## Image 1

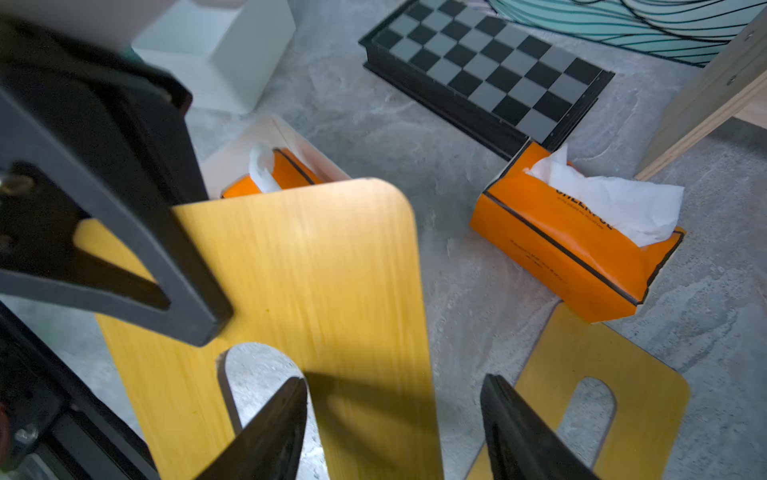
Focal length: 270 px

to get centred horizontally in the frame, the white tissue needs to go left.
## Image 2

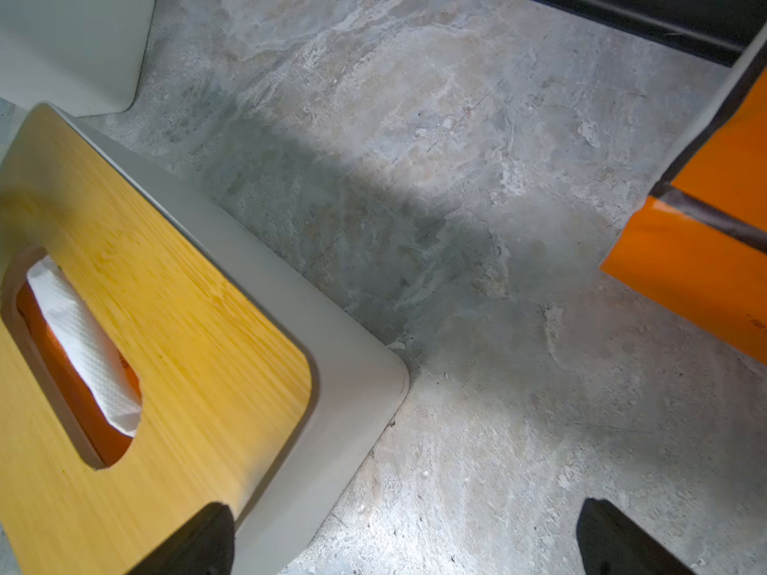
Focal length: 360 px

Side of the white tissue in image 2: left.
